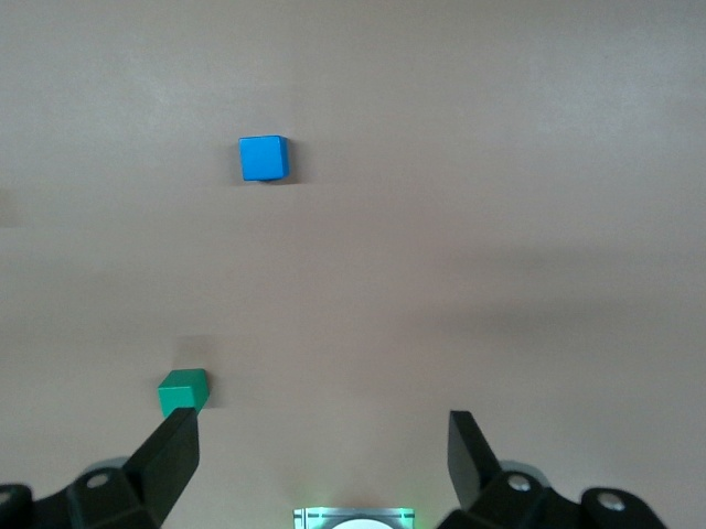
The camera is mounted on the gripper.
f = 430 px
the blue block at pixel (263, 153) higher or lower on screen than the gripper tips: higher
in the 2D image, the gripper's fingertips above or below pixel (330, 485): above
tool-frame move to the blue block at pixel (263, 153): left 9.4 cm, up 15.2 cm and forward 35.7 cm
